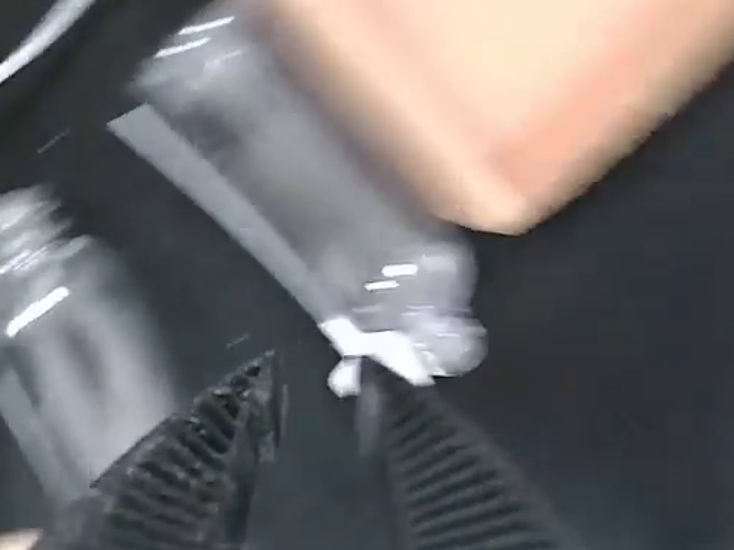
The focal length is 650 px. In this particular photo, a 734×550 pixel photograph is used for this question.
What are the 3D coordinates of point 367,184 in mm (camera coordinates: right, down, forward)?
(0, -27, 194)

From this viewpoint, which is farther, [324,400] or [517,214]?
[324,400]

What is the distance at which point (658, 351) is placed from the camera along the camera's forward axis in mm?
224

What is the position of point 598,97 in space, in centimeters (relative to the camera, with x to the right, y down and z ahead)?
(6.2, -4.7, 18.0)

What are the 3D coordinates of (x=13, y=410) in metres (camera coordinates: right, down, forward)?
(-0.106, 0.041, 0.191)

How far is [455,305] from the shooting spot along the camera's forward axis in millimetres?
209

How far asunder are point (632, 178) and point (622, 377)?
66 millimetres

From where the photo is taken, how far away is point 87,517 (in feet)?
0.29

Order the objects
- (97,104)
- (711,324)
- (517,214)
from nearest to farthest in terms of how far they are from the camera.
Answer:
(517,214), (97,104), (711,324)

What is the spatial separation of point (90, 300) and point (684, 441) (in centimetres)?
20.2

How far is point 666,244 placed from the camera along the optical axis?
21.7 cm

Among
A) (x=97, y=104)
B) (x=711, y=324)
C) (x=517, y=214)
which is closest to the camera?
(x=517, y=214)

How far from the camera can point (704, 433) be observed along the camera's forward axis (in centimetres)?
23.3

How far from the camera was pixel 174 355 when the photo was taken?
0.20 metres

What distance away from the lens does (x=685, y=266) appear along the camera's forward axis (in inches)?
8.65

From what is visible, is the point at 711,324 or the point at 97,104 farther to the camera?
the point at 711,324

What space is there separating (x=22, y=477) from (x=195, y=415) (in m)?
0.12

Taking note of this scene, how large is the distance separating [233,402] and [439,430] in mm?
37

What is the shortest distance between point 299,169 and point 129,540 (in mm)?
126

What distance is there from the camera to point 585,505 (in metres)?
0.23

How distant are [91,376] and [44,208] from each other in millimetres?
51

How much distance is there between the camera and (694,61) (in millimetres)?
164
